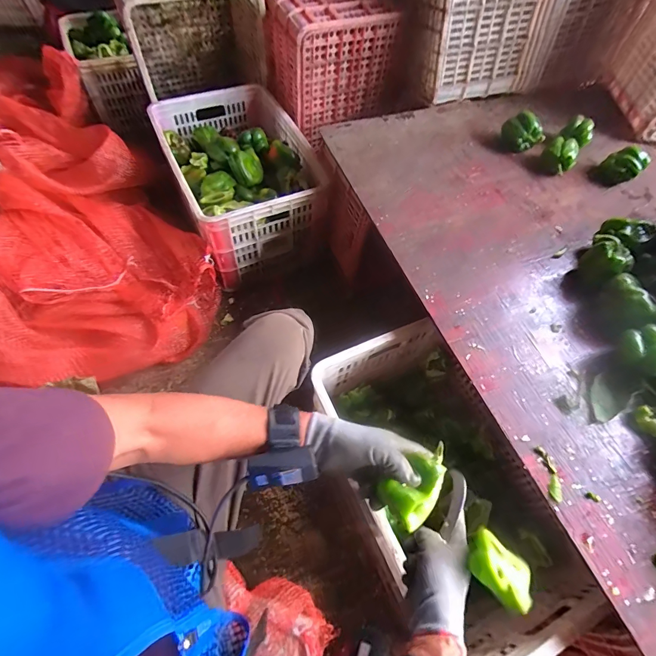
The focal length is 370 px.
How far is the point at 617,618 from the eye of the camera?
19.62 inches

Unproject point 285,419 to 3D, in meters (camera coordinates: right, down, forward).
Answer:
(-0.047, 0.103, 0.417)

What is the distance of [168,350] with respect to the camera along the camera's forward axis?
0.92 m

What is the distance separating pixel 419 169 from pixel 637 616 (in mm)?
870

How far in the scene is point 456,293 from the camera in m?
0.71

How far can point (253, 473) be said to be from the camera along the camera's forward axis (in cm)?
38.1

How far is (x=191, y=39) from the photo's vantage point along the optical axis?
1386 mm

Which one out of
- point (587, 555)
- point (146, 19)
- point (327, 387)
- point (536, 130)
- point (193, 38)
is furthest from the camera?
point (193, 38)

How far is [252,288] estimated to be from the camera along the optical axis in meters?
1.10

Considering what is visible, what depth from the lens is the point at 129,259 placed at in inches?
38.31

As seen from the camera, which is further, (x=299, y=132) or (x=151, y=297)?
(x=299, y=132)

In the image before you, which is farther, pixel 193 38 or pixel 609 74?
pixel 193 38

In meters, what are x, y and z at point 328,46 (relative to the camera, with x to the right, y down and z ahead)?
(0.001, -0.733, 0.964)

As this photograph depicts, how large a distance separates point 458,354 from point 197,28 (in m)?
1.48

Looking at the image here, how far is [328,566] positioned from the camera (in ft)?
2.51

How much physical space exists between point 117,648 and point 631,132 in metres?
1.43

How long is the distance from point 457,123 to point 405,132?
156 mm

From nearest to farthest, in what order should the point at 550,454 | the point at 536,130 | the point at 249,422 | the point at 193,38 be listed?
the point at 249,422 < the point at 550,454 < the point at 536,130 < the point at 193,38

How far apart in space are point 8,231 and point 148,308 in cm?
33.9

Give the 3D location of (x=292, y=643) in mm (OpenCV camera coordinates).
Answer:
(-46, 413, 483)

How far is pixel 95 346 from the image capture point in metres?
0.89

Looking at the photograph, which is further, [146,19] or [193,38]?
[193,38]

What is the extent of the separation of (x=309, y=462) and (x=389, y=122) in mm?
929
